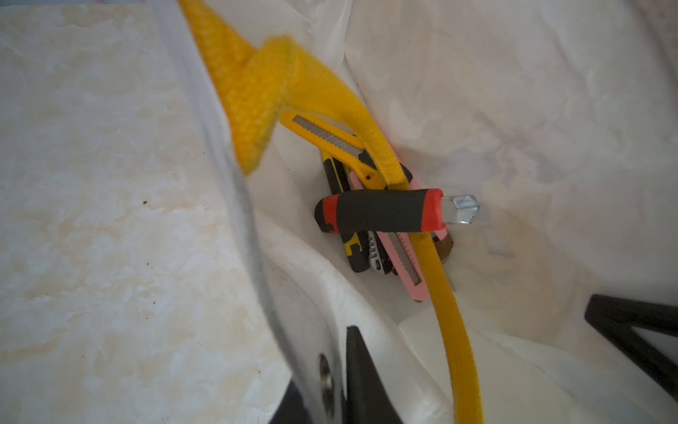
Out of the point at [246, 360] and the art knife at pixel [381, 210], the one further from the camera is the point at [246, 360].
A straight line from the art knife at pixel [381, 210] to the point at [80, 116] would be 35.0 cm long.
The distance from the camera to the point at [173, 190] comes out to 26.6 cm.
The point at [173, 190] and the point at [132, 327] are 13.7 cm apart.
Measured point to point, the point at [91, 215] and the point at [246, 360] are 21.9 cm apart.
The depth of the point at [132, 327] is 24.2 cm.
The depth of the point at [91, 215] is 25.3 cm.
